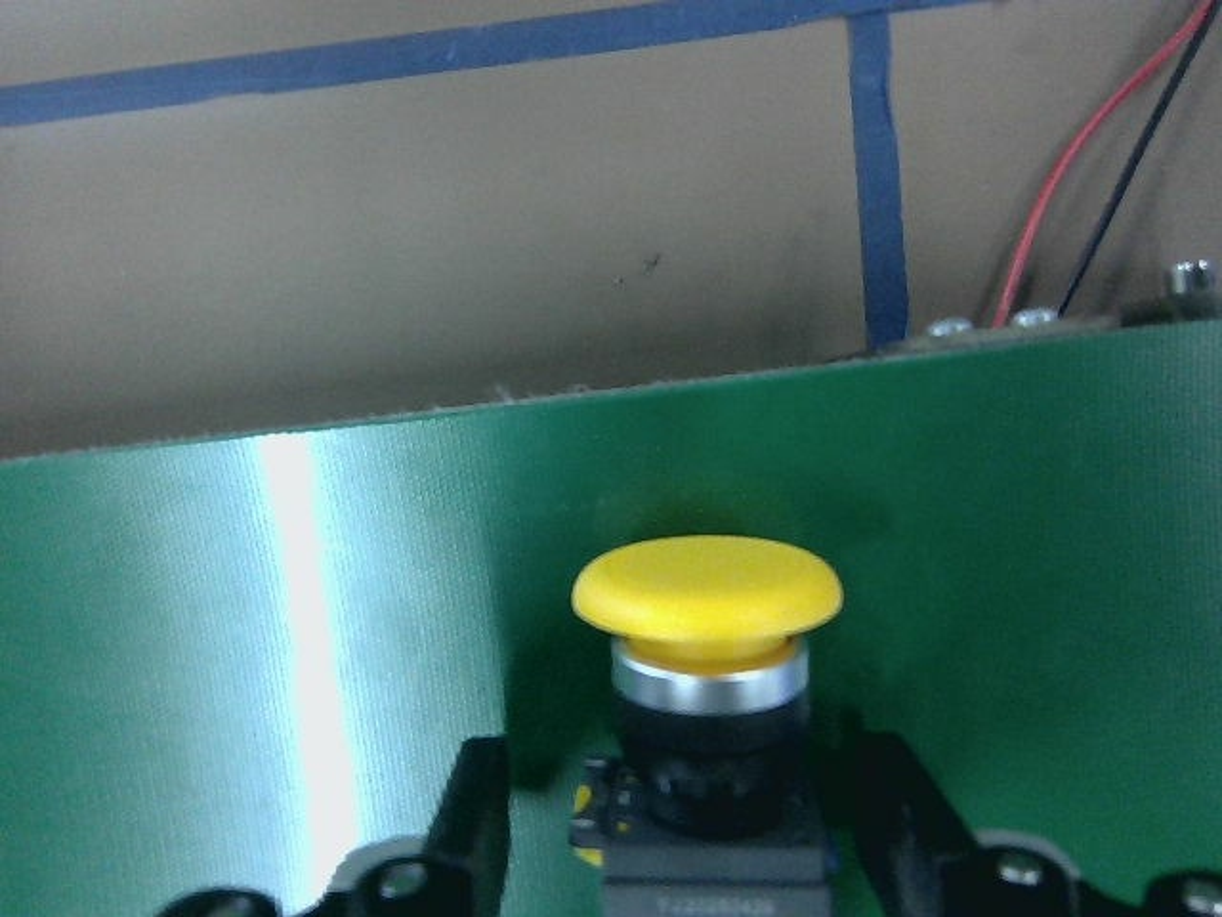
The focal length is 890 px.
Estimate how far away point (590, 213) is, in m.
0.220
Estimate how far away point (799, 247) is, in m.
0.217
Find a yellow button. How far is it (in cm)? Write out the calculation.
Pixel: (697, 602)
Opposite edges: (573, 602), (841, 602)
Span in pixels = 841 − 573 = 268 px
Physical span ≈ 4.0 cm
Depth = focal length × physical span ÷ span in pixels = 890 × 4.0 ÷ 268 = 13.3 cm
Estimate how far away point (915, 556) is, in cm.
15.0
